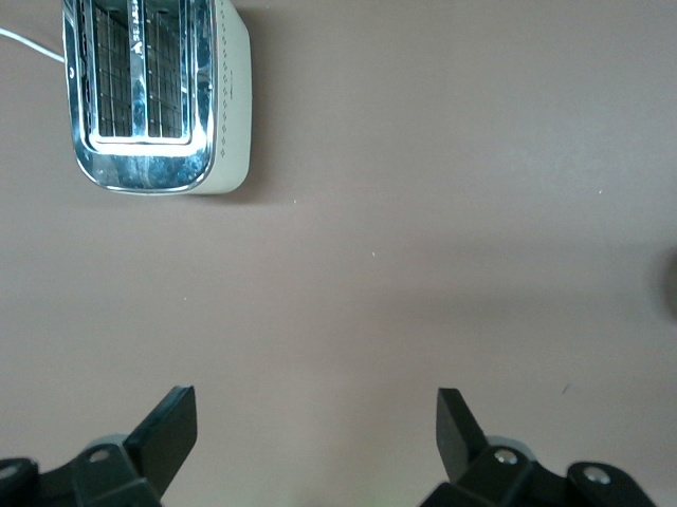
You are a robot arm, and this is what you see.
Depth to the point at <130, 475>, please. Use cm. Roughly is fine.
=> 11 cm from the camera.
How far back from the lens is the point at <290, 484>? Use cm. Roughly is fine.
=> 68 cm or so.
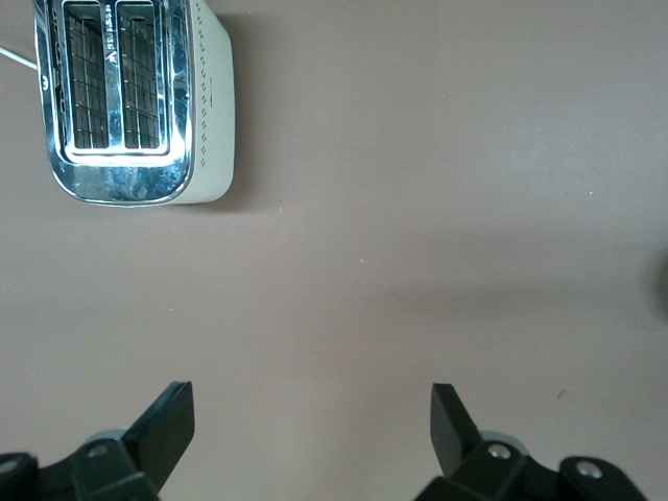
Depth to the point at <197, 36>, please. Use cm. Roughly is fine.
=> 42 cm from the camera.
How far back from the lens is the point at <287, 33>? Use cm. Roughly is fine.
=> 56 cm or so.
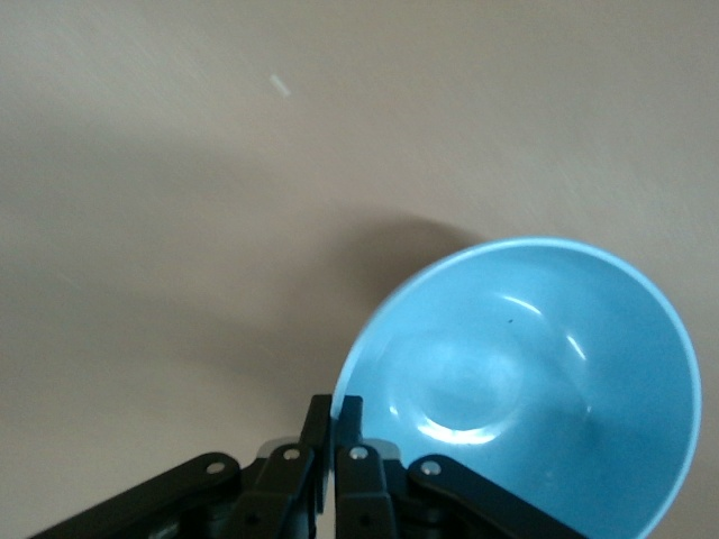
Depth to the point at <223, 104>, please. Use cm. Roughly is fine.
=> 19 cm from the camera.
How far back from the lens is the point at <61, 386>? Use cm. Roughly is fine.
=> 22 cm or so.
